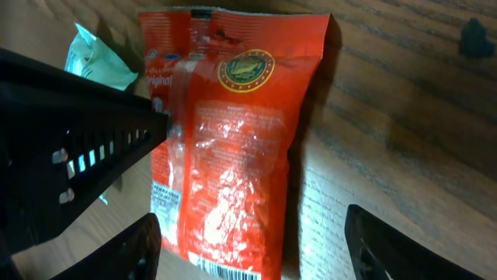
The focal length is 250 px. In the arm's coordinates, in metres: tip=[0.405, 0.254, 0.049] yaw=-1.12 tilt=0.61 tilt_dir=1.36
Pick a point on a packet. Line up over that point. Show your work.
Packet: at (238, 58)
Going straight down, the gripper lands at: (282, 202)
Error right in the picture ≈ -0.022 m
Error up in the picture ≈ 0.073 m
Picture right, in the arm's axes = (cos(yaw), sin(yaw)) = (cos(-1.12), sin(-1.12)) = (0.436, -0.900)
Picture up, in the arm's axes = (-sin(yaw), cos(yaw)) = (0.900, 0.436)
Move = error right × picture right + error up × picture up = -0.022 × (0.436, -0.900) + 0.073 × (0.900, 0.436) = (0.056, 0.052) m
Goal = tip + move = (0.405, 0.254) + (0.056, 0.052) = (0.461, 0.306) m
Length of the move = √(0.056² + 0.052²) = 0.076 m
Lined up already (within 0.02 m)? 0.076 ≥ 0.02, so no
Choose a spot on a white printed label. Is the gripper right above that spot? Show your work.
White printed label: at (166, 197)
Going straight down, the gripper lands at: (282, 202)
Error right in the picture ≈ -0.069 m
Error up in the picture ≈ -0.004 m
Picture right, in the arm's axes = (cos(yaw), sin(yaw)) = (cos(-1.12), sin(-1.12)) = (0.436, -0.900)
Picture up, in the arm's axes = (-sin(yaw), cos(yaw)) = (0.900, 0.436)
Move = error right × picture right + error up × picture up = -0.069 × (0.436, -0.900) + (-0.004) × (0.900, 0.436) = (-0.034, 0.060) m
Goal = tip + move = (0.405, 0.254) + (-0.034, 0.060) = (0.371, 0.314) m
Length of the move = √((-0.034)² + 0.060²) = 0.069 m
Lined up (within 0.02 m)? 0.069 ≥ 0.02, so no
